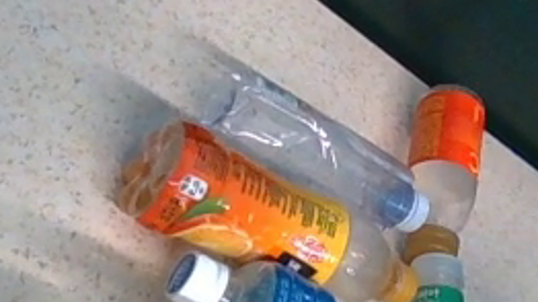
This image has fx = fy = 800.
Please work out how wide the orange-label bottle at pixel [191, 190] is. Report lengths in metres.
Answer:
Approx. 0.054 m.
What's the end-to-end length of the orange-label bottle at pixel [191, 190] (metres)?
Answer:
Approx. 0.132 m.
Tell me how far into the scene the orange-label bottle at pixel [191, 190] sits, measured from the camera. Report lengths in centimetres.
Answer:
Approx. 42.3 cm.
